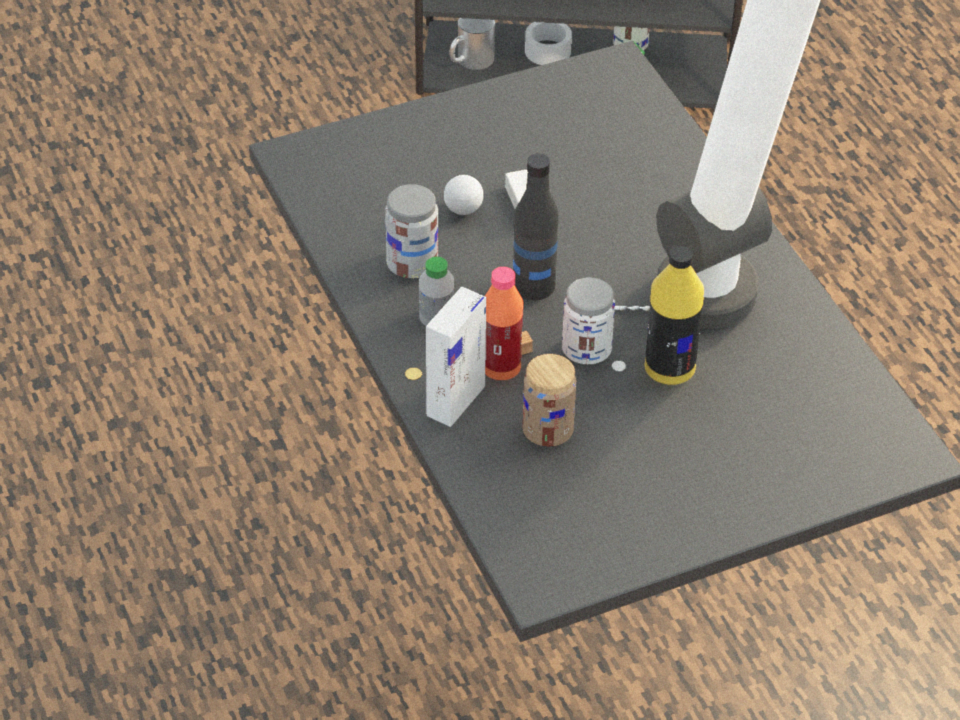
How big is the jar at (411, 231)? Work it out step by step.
Real size ~ 13.2 cm
Edges: (411, 184), (411, 277)
Apparent size = 277 - 184 = 93 px
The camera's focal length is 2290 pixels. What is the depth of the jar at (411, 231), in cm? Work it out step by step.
Depth = focal length * real size / apparent size = 2290 * 13.2 / 93 = 325.0 cm
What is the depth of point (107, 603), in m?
3.905
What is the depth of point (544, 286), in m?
3.177
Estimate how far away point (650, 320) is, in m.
3.031
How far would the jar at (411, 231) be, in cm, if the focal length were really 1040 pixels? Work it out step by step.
Depth = focal length * real size / apparent size = 1040 * 13.2 / 93 = 147.6 cm
